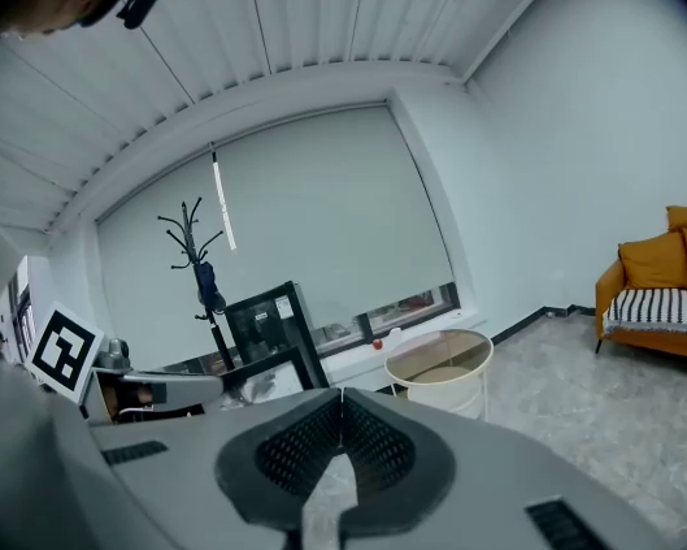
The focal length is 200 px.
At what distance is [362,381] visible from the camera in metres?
1.325

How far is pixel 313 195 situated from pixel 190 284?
1267mm

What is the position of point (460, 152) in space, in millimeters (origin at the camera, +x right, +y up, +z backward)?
(1051, 1139, -1509)

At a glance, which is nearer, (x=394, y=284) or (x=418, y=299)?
(x=394, y=284)

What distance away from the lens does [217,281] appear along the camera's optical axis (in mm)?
1452

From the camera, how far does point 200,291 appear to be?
3.110ft

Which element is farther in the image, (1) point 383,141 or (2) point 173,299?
(1) point 383,141

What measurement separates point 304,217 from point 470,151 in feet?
5.456

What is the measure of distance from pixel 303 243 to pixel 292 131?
108.1cm

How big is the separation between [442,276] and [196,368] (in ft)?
7.811

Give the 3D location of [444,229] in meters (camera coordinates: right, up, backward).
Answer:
(0.884, 0.412, -1.607)

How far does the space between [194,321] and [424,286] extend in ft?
6.492

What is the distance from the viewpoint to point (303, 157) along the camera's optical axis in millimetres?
1583

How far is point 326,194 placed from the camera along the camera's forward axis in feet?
5.177

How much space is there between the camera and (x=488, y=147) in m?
1.554

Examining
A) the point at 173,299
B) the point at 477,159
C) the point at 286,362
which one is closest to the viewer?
the point at 286,362

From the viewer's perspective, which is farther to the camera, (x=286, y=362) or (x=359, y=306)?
(x=359, y=306)

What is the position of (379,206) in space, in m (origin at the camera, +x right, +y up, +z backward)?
(0.303, 0.583, -1.612)

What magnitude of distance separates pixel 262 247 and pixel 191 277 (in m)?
0.678

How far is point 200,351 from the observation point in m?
1.389

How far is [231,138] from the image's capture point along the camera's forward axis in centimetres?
151.9

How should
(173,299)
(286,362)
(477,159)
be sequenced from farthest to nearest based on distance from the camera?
(477,159), (173,299), (286,362)

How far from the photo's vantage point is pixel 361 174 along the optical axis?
1.618 m
